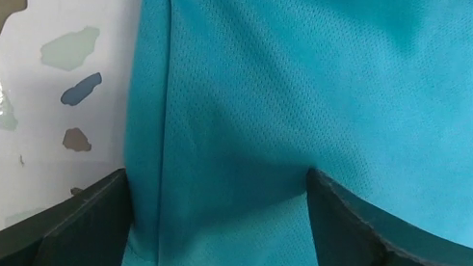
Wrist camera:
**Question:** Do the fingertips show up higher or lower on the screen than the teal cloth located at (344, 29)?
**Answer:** In the image, the fingertips appear lower than the teal cloth located at (344, 29).

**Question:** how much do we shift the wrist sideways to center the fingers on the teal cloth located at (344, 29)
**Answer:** About 4.5 centimetres right.

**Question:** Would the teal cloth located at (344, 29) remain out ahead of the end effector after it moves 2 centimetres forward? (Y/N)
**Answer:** Y

